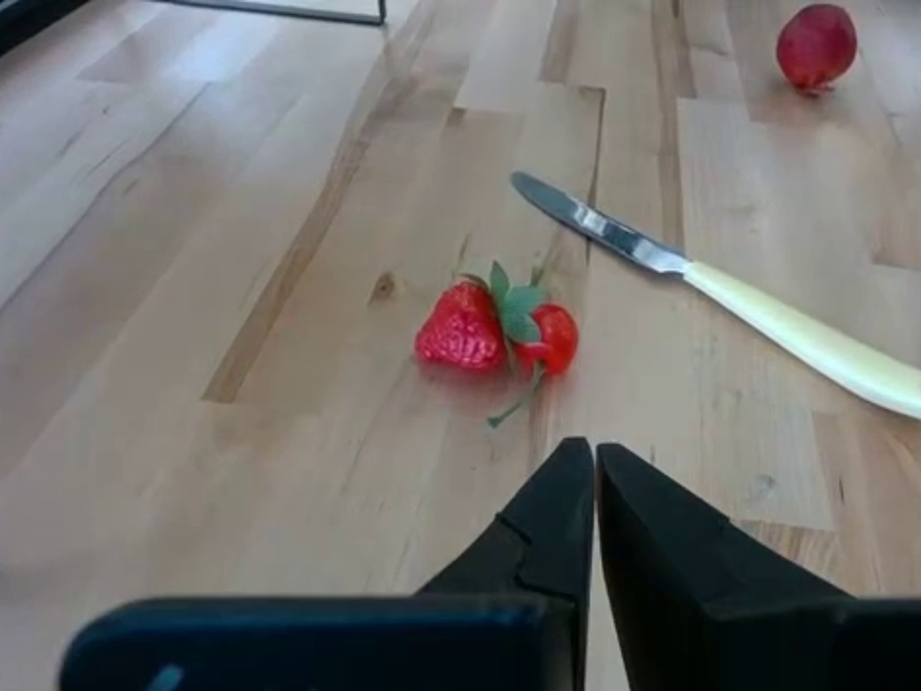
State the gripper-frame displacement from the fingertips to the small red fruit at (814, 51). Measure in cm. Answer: right by 15.9 centimeters, up by 10.0 centimeters, forward by 32.8 centimeters
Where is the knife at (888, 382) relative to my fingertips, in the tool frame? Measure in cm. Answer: right by 11.8 centimeters, down by 3.2 centimeters, forward by 11.6 centimeters
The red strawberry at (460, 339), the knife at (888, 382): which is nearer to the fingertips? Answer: the red strawberry
